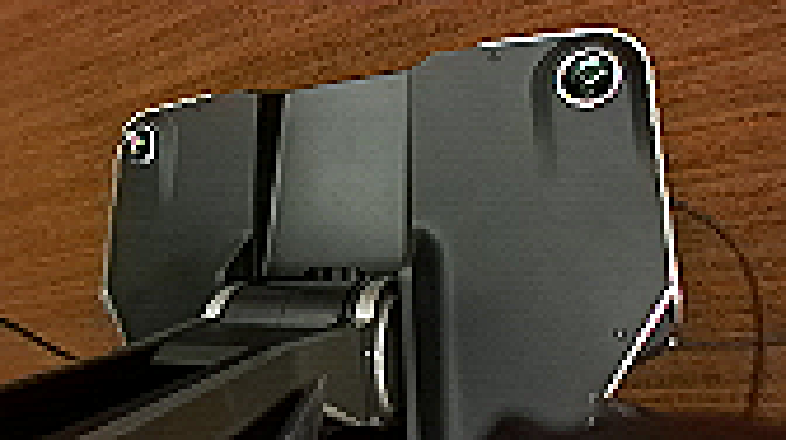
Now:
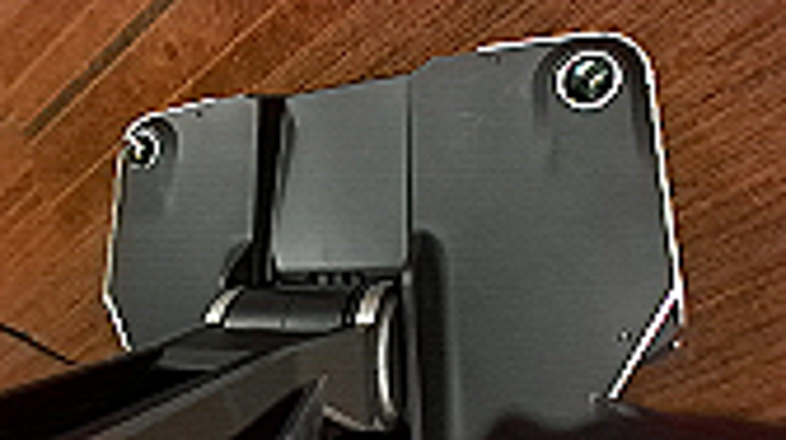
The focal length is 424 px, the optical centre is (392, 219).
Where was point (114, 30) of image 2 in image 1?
out of view
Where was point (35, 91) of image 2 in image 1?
out of view
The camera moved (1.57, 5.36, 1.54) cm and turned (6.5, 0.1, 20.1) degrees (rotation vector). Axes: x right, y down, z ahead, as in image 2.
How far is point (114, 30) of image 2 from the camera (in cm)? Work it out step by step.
Same point in image 1: out of view, so can't triangulate
Estimated depth ≈ 91.5 cm
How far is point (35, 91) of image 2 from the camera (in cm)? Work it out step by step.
Same point in image 1: out of view, so can't triangulate
Estimated depth ≈ 99.4 cm
